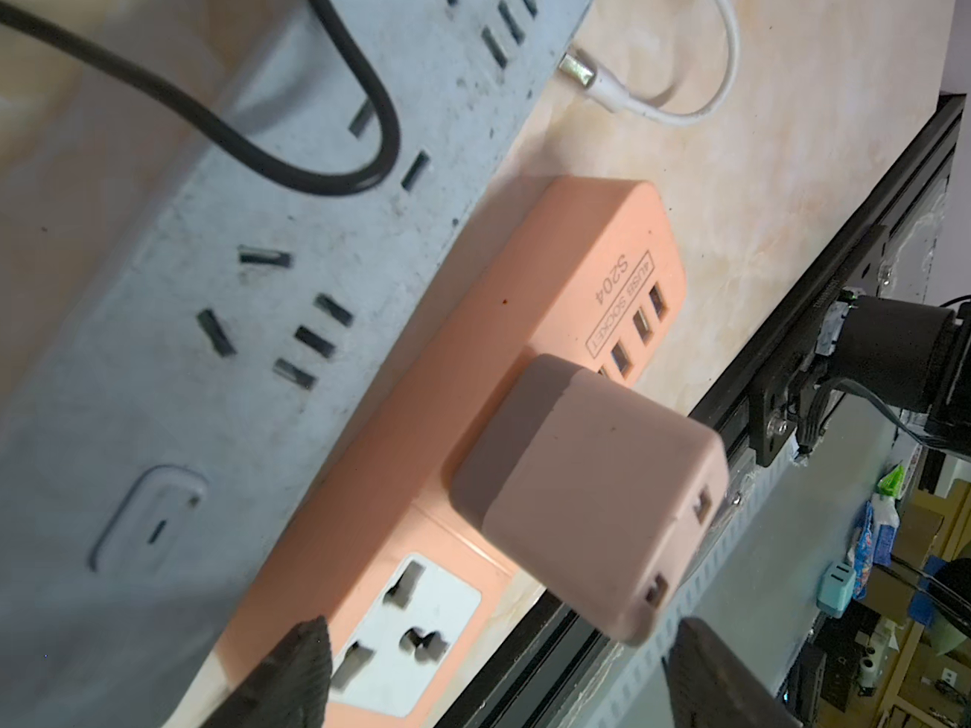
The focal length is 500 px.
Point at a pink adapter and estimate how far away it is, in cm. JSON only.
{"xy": [593, 497], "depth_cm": 9.5}
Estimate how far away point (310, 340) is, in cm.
8.9
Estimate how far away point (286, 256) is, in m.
0.083
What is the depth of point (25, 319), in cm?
8.4
